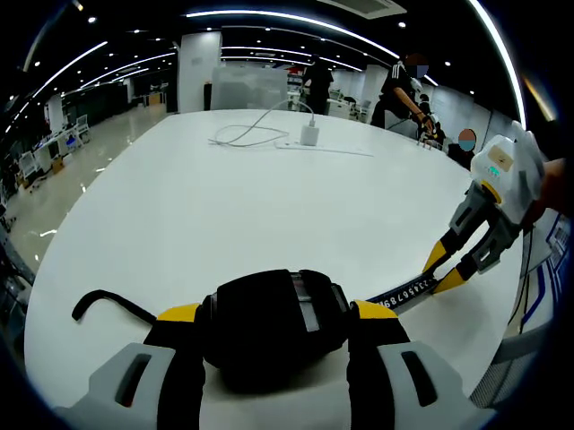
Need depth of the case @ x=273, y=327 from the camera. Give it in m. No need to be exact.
Estimated at 0.07 m.
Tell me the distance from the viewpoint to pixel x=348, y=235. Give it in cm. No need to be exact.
The camera is 23 cm from pixel x=348, y=235.
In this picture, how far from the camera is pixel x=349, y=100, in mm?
About 4384 mm from the camera.
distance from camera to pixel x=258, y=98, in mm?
Depth: 893 mm.
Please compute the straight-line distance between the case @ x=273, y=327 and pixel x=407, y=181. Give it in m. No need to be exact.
Just about 0.50 m.
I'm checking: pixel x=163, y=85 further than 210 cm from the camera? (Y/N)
Y
